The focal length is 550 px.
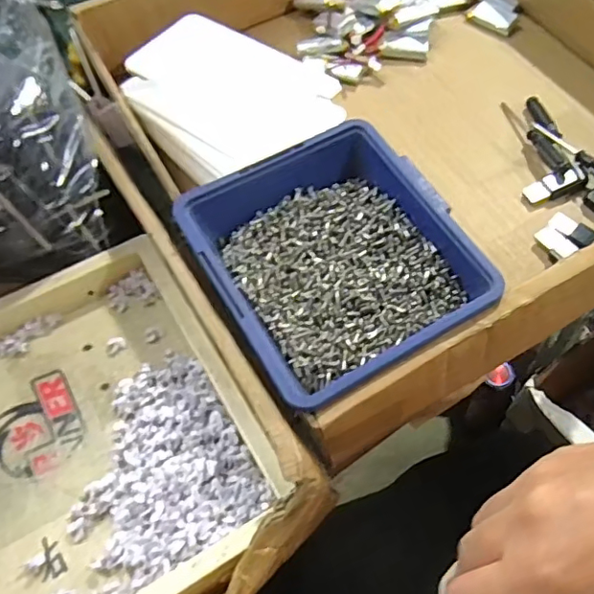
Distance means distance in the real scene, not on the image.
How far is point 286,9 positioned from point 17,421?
384mm

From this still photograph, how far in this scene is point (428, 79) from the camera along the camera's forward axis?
43.5 centimetres

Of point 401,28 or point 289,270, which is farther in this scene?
point 401,28

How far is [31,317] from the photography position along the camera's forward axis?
0.344 m

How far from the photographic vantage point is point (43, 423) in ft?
1.025

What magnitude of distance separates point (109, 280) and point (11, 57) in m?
0.120

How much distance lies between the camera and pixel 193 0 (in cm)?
47.0

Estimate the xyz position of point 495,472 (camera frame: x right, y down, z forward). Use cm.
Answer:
(38.4, 33.9, 98.3)

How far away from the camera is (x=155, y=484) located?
0.274 meters

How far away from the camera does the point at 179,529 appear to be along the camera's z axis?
263 millimetres

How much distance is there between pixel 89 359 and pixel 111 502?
0.287 feet

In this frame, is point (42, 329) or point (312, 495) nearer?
point (312, 495)

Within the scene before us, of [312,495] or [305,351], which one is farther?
[305,351]

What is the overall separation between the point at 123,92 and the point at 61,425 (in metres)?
0.229

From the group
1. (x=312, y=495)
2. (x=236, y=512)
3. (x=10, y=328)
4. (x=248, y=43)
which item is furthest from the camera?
(x=248, y=43)

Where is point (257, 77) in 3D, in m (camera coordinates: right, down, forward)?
(-0.023, -0.148, 0.396)

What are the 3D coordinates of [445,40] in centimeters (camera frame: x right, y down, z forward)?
(12.4, -20.8, 45.0)

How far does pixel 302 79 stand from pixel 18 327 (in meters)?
0.232

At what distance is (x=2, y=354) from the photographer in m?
0.339

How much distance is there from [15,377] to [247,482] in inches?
5.90

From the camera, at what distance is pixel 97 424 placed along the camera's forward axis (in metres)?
0.308

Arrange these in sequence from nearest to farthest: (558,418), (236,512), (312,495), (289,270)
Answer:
(312,495) < (236,512) < (289,270) < (558,418)

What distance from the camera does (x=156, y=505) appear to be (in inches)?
10.62
